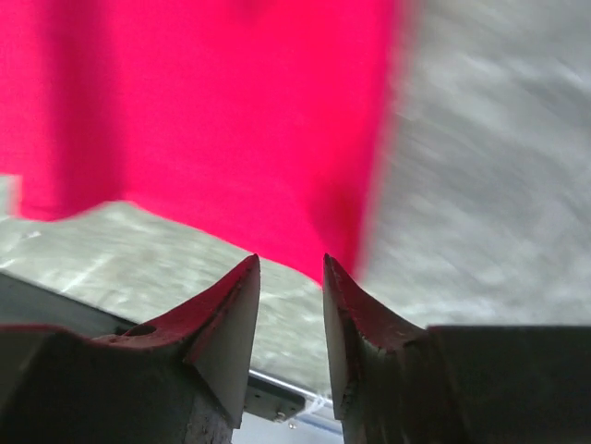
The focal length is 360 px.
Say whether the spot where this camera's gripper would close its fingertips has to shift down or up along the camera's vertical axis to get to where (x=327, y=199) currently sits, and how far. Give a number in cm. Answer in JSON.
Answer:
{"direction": "up", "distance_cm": 2.9}

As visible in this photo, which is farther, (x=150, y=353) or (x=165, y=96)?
(x=165, y=96)

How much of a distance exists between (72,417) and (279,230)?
0.17 meters

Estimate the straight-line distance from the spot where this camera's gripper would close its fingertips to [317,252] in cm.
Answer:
6.3

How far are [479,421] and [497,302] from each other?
22.6cm

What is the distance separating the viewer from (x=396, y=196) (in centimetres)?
18.2

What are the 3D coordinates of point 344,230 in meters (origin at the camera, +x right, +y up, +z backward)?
(0.023, -0.006, -0.198)

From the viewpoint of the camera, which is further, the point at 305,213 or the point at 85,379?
the point at 305,213

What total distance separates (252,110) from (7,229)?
21.7cm

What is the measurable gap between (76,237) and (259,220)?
0.14 metres

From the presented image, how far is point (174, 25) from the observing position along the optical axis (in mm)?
142

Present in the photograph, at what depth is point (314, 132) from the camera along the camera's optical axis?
16.4 cm

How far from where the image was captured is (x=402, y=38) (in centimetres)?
13.3

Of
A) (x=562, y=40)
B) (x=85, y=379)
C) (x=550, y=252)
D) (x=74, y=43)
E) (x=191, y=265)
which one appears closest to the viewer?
(x=85, y=379)

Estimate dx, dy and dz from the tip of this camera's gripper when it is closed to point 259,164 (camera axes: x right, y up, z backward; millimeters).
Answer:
(-17, 46, -33)

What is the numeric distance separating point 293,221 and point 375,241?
48mm

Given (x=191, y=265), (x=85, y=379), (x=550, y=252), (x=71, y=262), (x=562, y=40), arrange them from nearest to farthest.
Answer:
1. (x=85, y=379)
2. (x=562, y=40)
3. (x=550, y=252)
4. (x=191, y=265)
5. (x=71, y=262)

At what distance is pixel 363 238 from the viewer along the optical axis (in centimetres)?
20.5

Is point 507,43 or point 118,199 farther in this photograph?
point 118,199

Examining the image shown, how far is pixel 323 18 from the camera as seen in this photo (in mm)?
131

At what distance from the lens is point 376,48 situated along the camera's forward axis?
0.14m

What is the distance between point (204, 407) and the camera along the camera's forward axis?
0.238ft

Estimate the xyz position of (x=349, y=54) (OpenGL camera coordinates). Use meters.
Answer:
(0.018, 0.063, -0.138)

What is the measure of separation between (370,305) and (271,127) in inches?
4.05

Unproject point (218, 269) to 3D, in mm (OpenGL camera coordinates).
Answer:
(-57, -34, -247)

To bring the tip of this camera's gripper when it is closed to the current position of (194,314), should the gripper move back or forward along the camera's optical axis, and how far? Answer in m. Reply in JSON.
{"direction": "back", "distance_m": 0.062}

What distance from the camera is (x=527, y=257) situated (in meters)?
0.20
